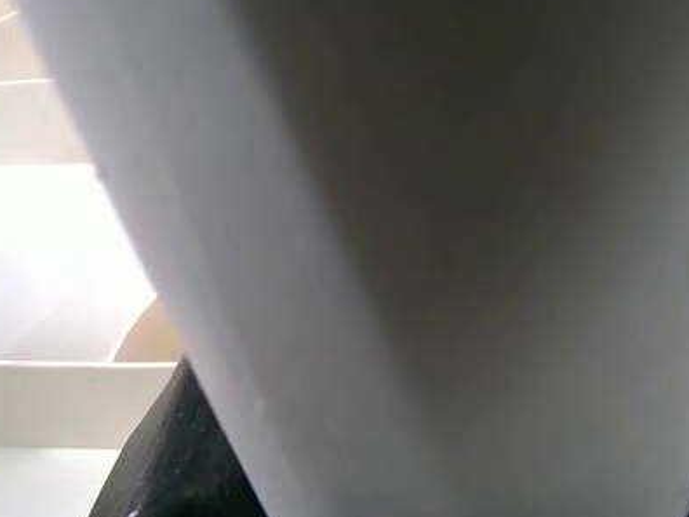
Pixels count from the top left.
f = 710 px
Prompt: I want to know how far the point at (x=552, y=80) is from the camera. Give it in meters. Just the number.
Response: 0.042

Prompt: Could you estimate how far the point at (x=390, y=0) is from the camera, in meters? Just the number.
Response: 0.040

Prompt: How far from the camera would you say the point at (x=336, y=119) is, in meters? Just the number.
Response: 0.044

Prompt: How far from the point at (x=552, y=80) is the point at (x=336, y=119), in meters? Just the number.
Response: 0.014

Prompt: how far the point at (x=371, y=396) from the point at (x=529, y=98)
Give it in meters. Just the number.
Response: 0.027

